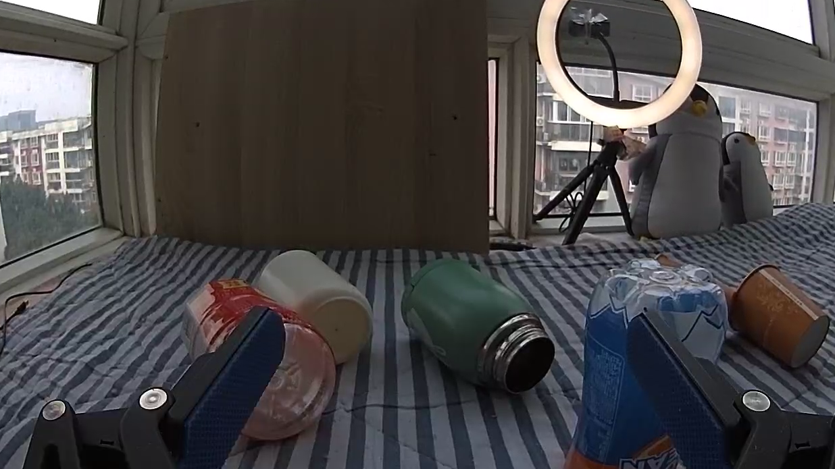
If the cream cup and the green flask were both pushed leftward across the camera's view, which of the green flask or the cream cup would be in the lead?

The cream cup.

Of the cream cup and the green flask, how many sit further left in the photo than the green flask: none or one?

One.

